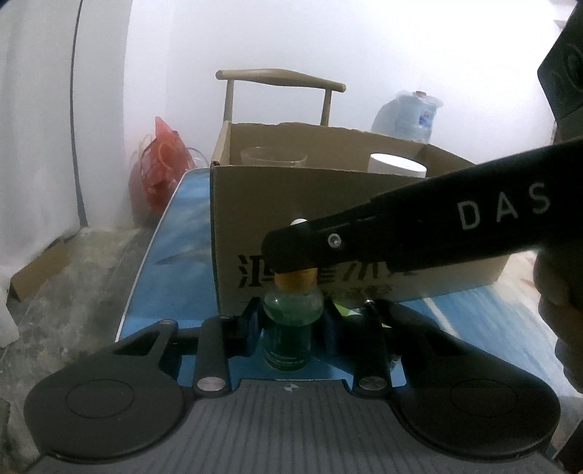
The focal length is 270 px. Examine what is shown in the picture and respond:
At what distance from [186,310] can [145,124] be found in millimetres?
1272

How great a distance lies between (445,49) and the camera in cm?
127.1

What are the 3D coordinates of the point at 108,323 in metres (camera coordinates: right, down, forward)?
(-0.557, 0.240, 0.669)

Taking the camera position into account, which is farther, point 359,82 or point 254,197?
point 359,82

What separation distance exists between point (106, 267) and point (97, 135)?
1.859 ft

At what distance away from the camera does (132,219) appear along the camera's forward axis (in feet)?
3.642

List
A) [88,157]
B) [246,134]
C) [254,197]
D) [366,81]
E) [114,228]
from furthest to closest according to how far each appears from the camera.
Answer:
1. [366,81]
2. [114,228]
3. [88,157]
4. [246,134]
5. [254,197]

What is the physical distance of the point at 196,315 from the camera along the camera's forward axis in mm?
182

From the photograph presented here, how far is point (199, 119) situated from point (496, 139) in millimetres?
2225

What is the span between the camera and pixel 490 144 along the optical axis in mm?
1655

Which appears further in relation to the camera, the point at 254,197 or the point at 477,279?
the point at 477,279

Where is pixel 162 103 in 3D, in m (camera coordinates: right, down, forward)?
(-0.731, -0.797, 1.265)

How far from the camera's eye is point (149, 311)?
0.580 ft

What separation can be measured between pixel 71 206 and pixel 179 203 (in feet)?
3.516

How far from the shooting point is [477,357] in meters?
0.063

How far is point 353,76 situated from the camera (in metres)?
1.384

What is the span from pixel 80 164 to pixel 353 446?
136.8 centimetres

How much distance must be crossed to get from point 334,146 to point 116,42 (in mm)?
1062

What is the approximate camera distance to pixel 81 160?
0.912 m

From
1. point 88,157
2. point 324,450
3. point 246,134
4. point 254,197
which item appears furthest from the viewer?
point 88,157

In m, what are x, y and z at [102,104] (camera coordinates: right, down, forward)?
(-0.781, -0.581, 0.814)

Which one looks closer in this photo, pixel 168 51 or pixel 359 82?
pixel 168 51

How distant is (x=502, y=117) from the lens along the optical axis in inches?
60.46
